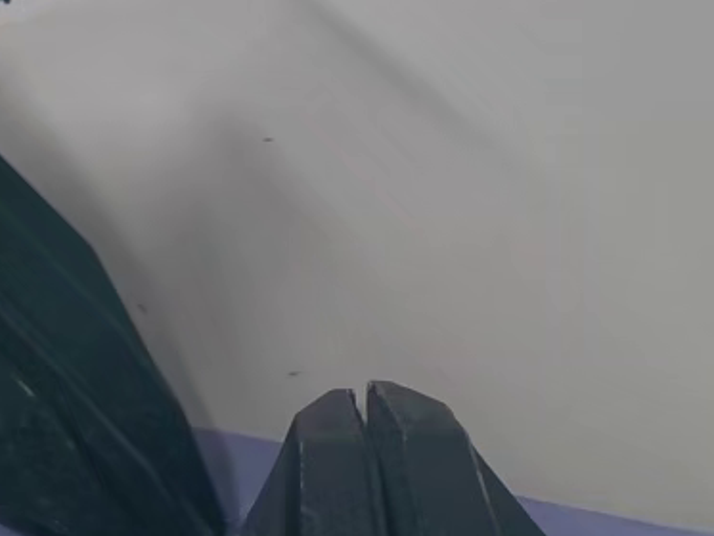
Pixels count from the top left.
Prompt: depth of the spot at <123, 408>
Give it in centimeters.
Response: 9 cm.

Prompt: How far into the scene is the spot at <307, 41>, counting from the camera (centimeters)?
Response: 17 cm.

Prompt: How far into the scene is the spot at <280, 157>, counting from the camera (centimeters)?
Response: 15 cm.

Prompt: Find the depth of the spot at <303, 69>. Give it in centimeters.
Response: 17 cm.

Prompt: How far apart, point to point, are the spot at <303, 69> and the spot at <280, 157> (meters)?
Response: 0.03 m.

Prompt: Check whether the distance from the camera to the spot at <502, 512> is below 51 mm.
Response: No.

